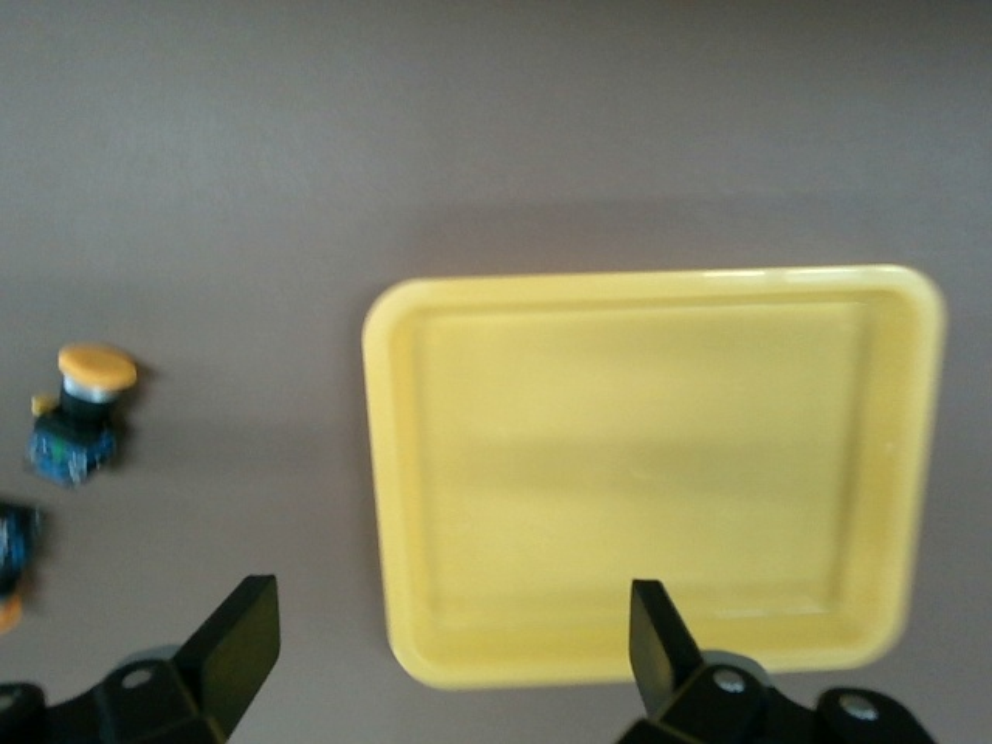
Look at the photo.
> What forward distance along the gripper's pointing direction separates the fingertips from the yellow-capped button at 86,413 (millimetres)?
194 millimetres
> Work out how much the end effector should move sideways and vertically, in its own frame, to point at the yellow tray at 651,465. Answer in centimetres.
Right by 11.0 centimetres, down by 2.5 centimetres
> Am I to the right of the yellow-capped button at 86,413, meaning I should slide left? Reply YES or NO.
YES
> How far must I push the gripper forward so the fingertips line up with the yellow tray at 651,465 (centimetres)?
21.9 centimetres
